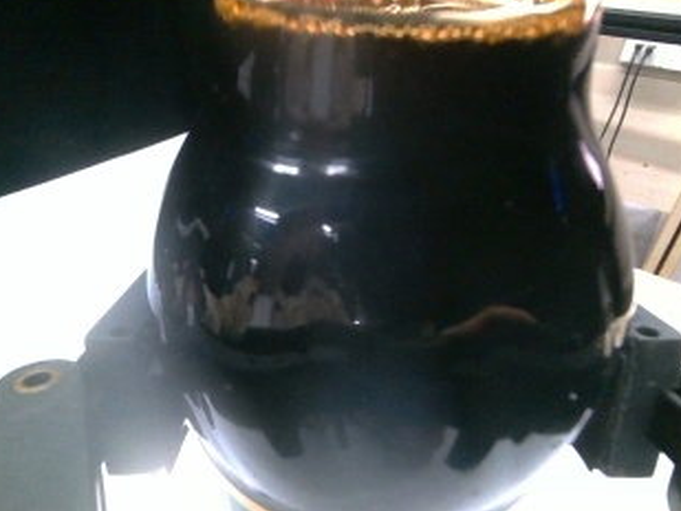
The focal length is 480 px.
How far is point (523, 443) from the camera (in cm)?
6.6
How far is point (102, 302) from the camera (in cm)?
31.1
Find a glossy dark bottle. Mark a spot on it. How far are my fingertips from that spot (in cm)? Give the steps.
Where the fingertips would meet: pixel (352, 276), depth ~ 11.2 cm
Glossy dark bottle: pixel (391, 278), depth ~ 5.3 cm
Ahead = object depth - fingertip depth = 5.3 - 11.2 = -5.9 cm
Right of the fingertips ~ 0.0 cm
Down from the fingertips ~ -0.3 cm
Distance = sqrt(ahead**2 + right**2 + down**2) = sqrt((-5.9)**2 + 0.0**2 + (-0.3)**2) = 5.9 cm
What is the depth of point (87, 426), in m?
0.057
